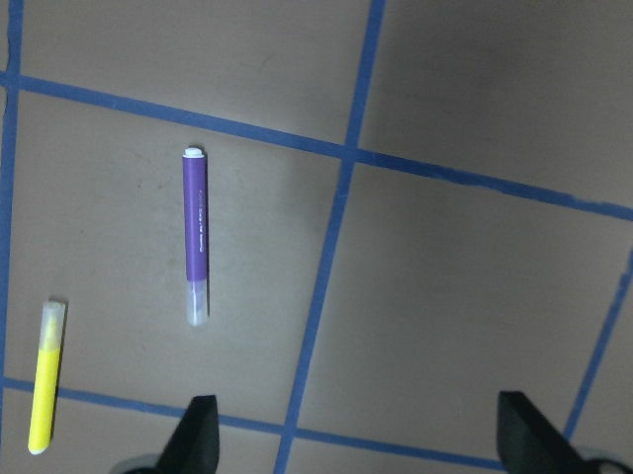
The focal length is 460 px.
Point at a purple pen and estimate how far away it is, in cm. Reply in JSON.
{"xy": [194, 162], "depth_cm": 32.8}
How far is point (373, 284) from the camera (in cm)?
36.5
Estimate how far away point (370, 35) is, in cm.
31.9
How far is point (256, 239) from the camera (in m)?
0.35
